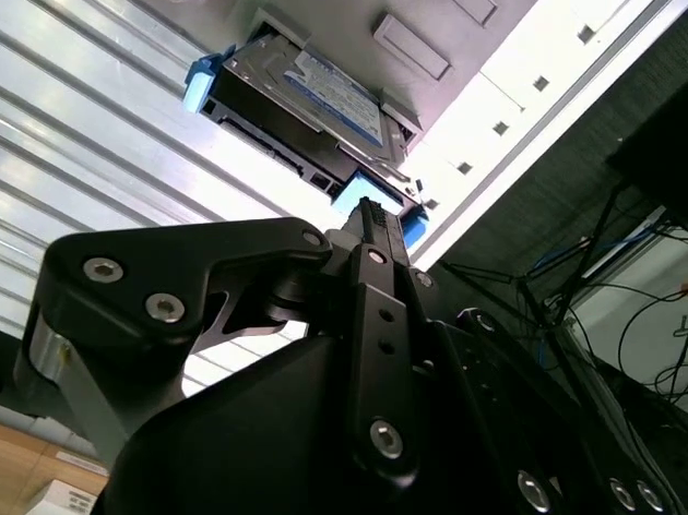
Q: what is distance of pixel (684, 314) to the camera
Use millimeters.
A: 1286
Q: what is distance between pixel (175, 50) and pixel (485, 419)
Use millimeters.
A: 325
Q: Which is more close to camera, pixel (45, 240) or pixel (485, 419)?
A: pixel (485, 419)
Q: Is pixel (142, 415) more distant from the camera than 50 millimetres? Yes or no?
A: yes
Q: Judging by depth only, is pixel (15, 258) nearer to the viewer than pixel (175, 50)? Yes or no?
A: no
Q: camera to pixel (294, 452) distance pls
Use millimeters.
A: 63
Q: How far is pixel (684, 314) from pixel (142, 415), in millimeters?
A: 1615
